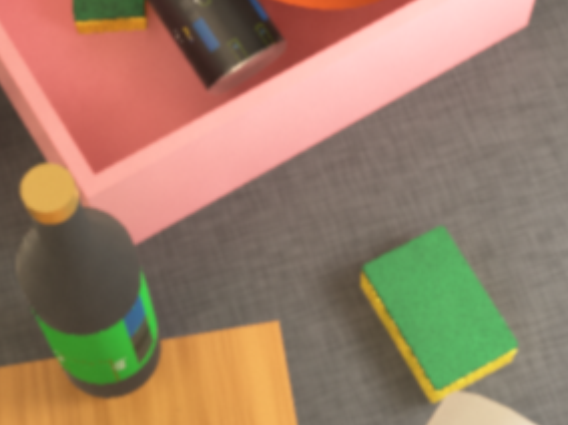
What's the depth to the can near 211,19? Give it in mm. Number only. Answer: 1090
Does point 103,369 appear closer to the camera than point 23,19 in this picture? True or false? Answer: True
Based on this photo, what's the distance between the can near 211,19 and point 416,367? Give it in mm. Number only. Answer: 306
depth from camera for point 296,57
Give it in mm. Number only. Answer: 1180
Range to point 416,367? Give it in mm. Number only. Answer: 1058
